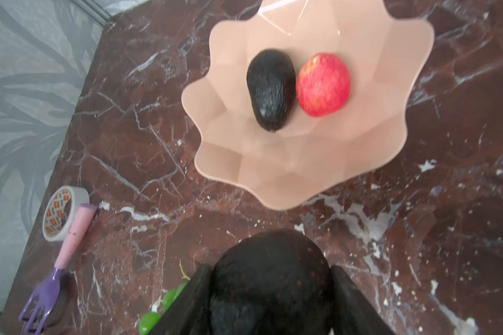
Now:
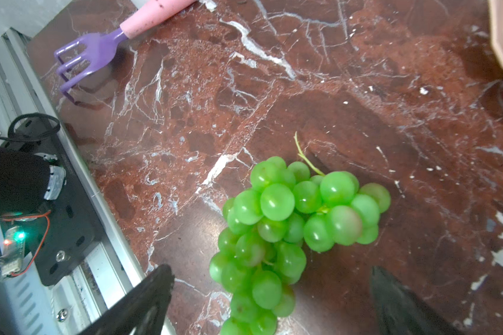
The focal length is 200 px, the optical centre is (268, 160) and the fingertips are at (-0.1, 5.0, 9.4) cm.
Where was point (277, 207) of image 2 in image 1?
out of view
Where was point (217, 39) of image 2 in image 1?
[119, 226]
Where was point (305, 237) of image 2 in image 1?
out of view
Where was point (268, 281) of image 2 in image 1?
out of view
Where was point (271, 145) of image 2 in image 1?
[175, 275]
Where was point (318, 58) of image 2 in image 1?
[175, 198]
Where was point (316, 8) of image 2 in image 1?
[162, 167]
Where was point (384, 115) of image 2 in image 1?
[221, 209]
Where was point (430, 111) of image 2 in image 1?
[240, 190]
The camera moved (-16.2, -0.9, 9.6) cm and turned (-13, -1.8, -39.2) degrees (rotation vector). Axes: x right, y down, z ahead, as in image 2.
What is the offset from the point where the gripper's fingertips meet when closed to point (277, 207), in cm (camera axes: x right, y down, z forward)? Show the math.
In image 1: out of view, so can't triangulate
Depth by eye ≈ 10.2 cm
Right of the camera = (x - centre x) · depth / focal length = (277 - 268) · 10.2 / 200 = 0.5 cm
Down from the camera = (y - centre y) · depth / focal length = (207 - 160) · 10.2 / 200 = 2.4 cm
From the fingertips = (right, down, depth) - fingertips = (0.5, 2.4, 10.2) - (-0.1, 5.0, 9.4) = (0.6, -2.6, 0.8) cm
If I closed now, would that point be between the fingertips? no
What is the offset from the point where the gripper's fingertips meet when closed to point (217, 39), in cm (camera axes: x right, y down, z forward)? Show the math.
In image 1: (119, 226)
Lens distortion: small
With the camera's turn undone = (119, 226) rotated by (13, 1.8, 39.2) degrees = (134, 77)
Parallax in x = 134 - 217 = -83 px
Pixels from centre = 134 - 268 = -134 px
Depth = (focal length · move right - pixels from centre · move ahead) / parallax = (200 · (-16.2) - (-134) · 9.6) / (-83) = (-3240 - (-1286.4)) / (-83) = -1953.6 / (-83) = 23.5 cm
Right of the camera ≈ -6.0 cm
Down from the camera ≈ -13.3 cm
From the fingertips = (right, down, depth) - fingertips = (-6.0, -13.3, 23.5) - (-0.1, 5.0, 9.4) = (-5.9, -18.3, 14.1) cm
If I closed now, would that point be between the fingertips? no
